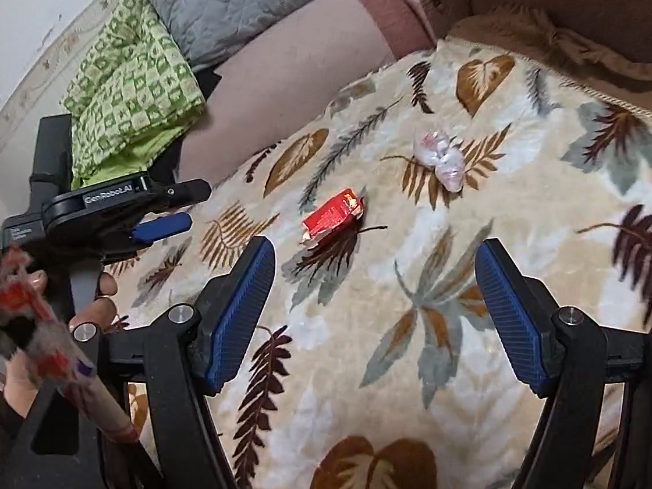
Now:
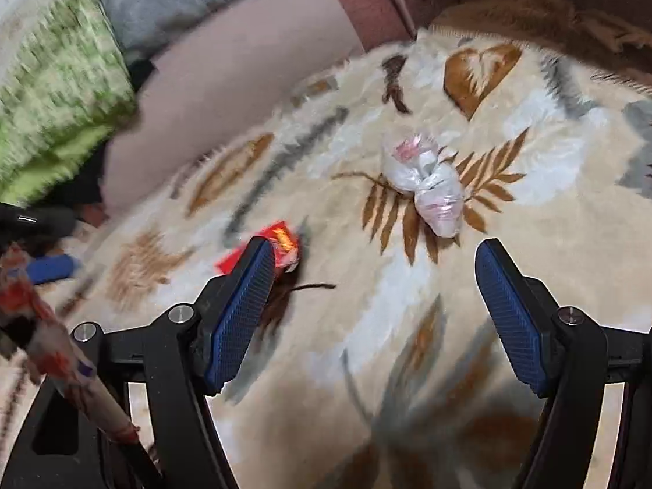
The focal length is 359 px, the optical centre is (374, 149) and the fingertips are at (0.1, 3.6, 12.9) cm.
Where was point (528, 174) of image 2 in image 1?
[507, 153]
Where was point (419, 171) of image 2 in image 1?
[437, 153]
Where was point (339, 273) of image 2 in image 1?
[389, 219]
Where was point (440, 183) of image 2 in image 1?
[450, 159]
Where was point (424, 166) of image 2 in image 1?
[440, 150]
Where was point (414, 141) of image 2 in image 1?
[434, 134]
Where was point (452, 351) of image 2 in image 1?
[456, 254]
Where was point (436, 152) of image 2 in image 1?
[448, 141]
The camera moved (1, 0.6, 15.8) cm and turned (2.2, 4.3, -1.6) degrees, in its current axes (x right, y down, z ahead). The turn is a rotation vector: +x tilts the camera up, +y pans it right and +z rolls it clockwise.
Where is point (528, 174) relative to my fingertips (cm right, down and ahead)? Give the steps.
Match in image 1: (507, 153)
Lens distortion: small
Corrected for the turn = (507, 153) rotated by (-2.2, -4.3, 1.6) degrees = (477, 170)
Parallax in x = 477 - 528 = -51 px
Pixels from centre = 477 - 374 = 103 px
Depth = (focal length × move right - pixels from centre × move ahead) / parallax = (359 × 1 - 103 × 15.8) / (-51) = (359 - 1627.4) / (-51) = -1268.4 / (-51) = 24.9 cm
Right of the camera ≈ 11.5 cm
Down from the camera ≈ 1.9 cm
From the fingertips = (right, down, depth) - fingertips = (11.5, 1.9, 24.9) - (0.1, 3.6, 12.9) = (11.4, -1.7, 12.0) cm
If I closed now, would that point be between the fingertips? no
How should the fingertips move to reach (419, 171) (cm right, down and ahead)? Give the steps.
Match in image 1: (437, 153)
Lens distortion: too large to triangulate
Estimated depth ≈ 25.3 cm
Right of the camera = (x - centre x) × depth / focal length = (419 - 374) × 25.3 / 359 = 3.2 cm
Down from the camera = (y - centre y) × depth / focal length = (171 - 149) × 25.3 / 359 = 1.6 cm
From the fingertips = (right, down, depth) - fingertips = (3.2, 1.6, 25.3) - (0.1, 3.6, 12.9) = (3.1, -2.0, 12.4) cm
If I closed now, would that point be between the fingertips? no
